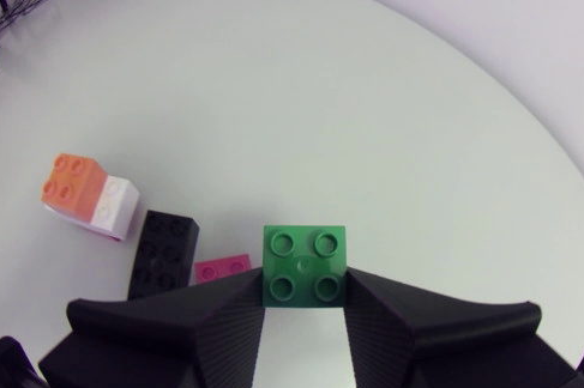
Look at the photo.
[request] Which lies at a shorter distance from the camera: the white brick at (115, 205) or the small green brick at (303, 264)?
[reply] small green brick
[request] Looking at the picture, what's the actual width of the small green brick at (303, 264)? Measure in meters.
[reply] 0.031
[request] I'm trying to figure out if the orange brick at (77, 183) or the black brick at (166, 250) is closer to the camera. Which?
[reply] orange brick
